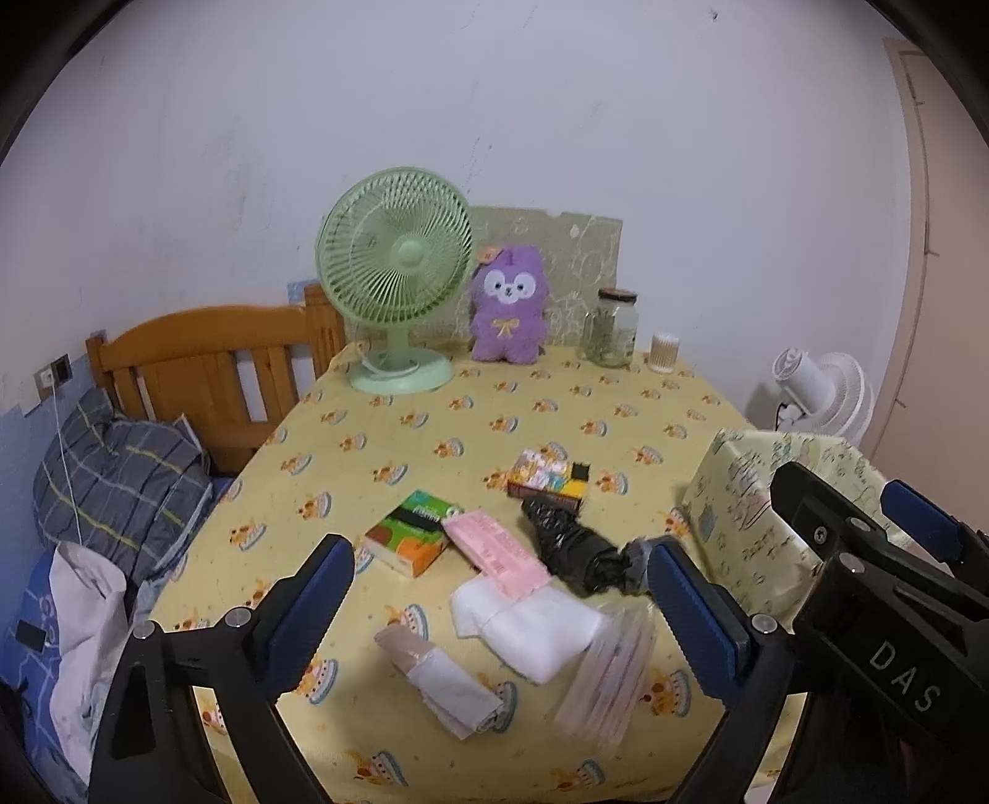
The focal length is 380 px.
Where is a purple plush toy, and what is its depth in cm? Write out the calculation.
Location: (510, 289)
Edges: (474, 304), (544, 304)
Size in pixels = 544 - 474 = 70 px
True size: about 12.5 cm
Depth = focal length * true size / size in pixels = 380 * 12.5 / 70 = 67.9 cm
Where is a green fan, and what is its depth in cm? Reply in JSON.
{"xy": [393, 247], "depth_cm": 40.5}
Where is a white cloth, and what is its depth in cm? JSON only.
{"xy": [537, 634], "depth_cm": 21.6}
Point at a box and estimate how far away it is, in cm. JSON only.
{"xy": [407, 540], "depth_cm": 28.0}
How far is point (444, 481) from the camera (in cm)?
38.5
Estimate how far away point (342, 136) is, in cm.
52.9
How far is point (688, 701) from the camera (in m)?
0.182
